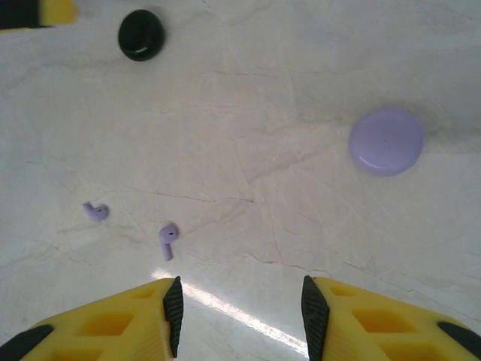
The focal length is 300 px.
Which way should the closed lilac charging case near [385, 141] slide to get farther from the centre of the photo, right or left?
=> Right.
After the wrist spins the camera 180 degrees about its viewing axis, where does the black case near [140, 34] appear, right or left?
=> Right.
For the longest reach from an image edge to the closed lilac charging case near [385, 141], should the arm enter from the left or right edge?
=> Left.
